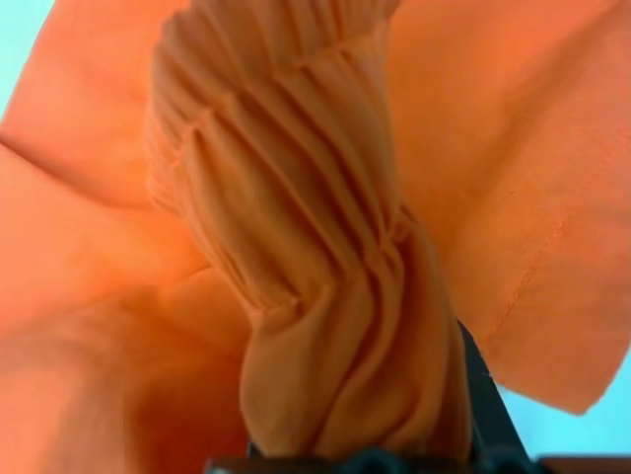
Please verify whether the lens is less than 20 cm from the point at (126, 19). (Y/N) Y
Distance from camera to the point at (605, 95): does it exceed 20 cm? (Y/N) N
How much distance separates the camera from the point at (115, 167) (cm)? around 12.5 cm
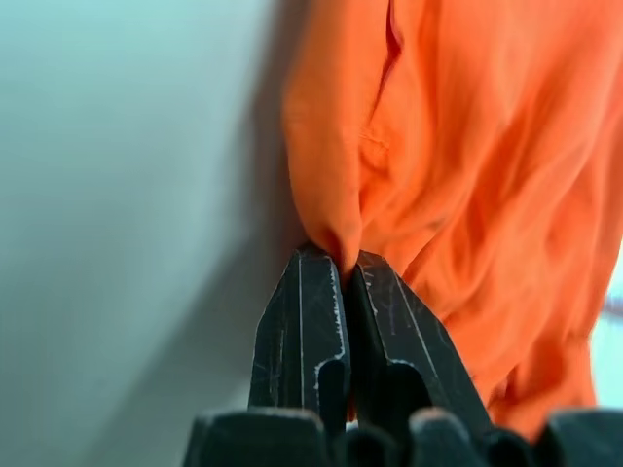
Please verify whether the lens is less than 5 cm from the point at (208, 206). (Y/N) N
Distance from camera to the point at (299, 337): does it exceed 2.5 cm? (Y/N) Y
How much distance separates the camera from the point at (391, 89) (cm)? around 8.7 cm
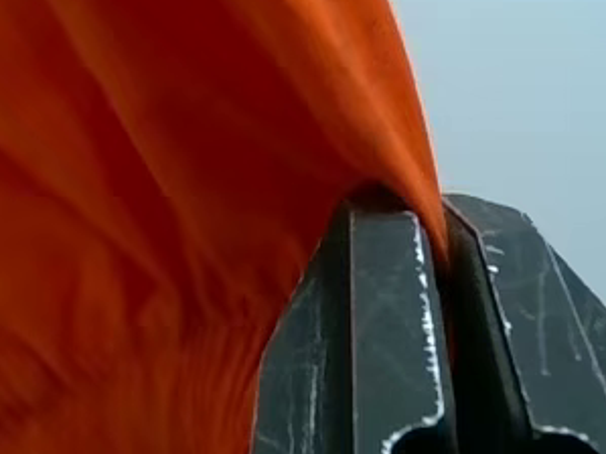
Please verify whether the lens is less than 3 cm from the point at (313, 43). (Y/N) N
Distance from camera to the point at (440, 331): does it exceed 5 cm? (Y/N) Y
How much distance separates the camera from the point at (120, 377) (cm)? around 12.2 cm
